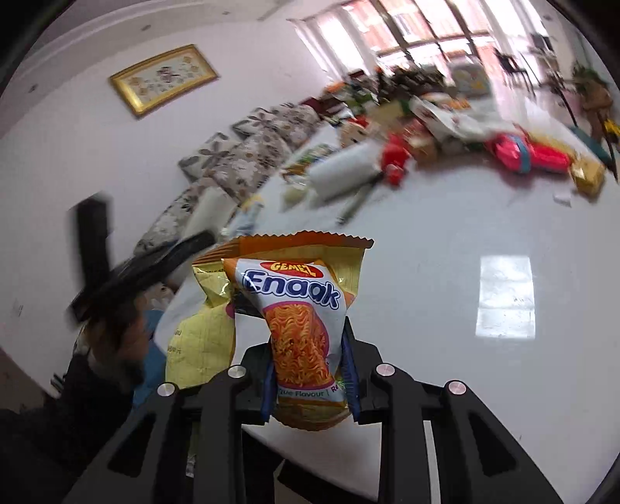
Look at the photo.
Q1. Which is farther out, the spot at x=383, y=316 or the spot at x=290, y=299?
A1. The spot at x=383, y=316.

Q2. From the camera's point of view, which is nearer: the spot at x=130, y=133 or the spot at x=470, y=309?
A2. The spot at x=470, y=309.

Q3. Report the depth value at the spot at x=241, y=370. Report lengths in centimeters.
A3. 7.5 cm.

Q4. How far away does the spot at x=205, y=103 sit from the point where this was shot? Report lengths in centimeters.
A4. 154.7 cm.

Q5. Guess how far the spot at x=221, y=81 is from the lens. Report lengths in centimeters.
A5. 162.4 cm.

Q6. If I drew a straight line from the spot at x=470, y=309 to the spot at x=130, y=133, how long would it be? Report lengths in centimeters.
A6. 198.1 cm.

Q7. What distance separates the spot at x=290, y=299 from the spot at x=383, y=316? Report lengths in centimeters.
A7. 11.4 cm.

